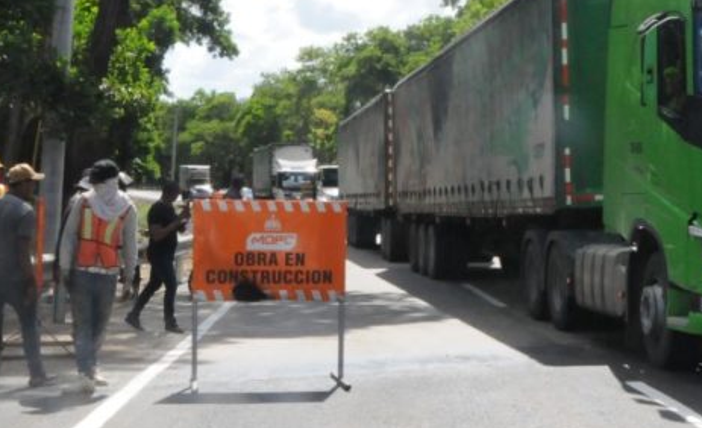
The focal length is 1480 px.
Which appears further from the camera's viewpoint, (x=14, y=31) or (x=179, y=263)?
(x=179, y=263)

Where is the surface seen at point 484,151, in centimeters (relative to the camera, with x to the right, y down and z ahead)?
(172, -81, 1911)

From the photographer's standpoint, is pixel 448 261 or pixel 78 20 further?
pixel 78 20

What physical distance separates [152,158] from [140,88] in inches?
2247

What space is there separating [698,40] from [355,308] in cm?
978

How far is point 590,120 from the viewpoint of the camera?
1432 centimetres

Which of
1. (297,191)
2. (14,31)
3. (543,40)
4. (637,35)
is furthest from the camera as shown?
(297,191)

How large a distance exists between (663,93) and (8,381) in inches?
223

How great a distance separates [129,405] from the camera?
10.8 m

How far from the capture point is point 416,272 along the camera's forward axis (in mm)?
27550

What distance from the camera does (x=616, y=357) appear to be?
13129mm

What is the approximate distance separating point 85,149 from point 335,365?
2507 cm

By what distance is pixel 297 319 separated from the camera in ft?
63.3

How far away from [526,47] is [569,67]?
1.65 m

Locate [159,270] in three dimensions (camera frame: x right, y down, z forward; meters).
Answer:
(-2.21, 0.65, 17.74)

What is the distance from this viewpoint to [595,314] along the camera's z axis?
15581 mm

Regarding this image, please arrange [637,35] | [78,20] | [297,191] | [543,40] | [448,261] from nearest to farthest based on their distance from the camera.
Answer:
[637,35] → [543,40] → [448,261] → [78,20] → [297,191]

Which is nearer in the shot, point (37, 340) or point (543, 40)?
point (37, 340)

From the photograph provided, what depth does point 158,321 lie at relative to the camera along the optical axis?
18874 millimetres

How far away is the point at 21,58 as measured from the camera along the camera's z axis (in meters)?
20.5

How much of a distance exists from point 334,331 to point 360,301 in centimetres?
413

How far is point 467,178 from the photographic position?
20621 millimetres

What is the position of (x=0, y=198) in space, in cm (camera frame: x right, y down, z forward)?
(-271, -14, 1198)
